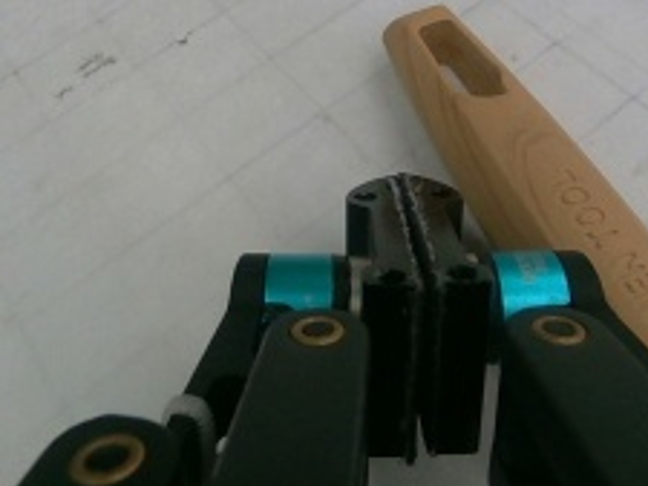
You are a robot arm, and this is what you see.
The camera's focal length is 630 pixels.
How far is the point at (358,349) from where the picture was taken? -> About 6.6 centimetres from the camera.
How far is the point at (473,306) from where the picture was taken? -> About 7.3 centimetres from the camera.
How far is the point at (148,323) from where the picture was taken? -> About 11.3 centimetres from the camera.
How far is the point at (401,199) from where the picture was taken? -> About 9.4 centimetres from the camera.
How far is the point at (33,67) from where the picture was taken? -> About 14.3 centimetres from the camera.
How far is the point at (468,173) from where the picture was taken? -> About 9.3 centimetres from the camera.
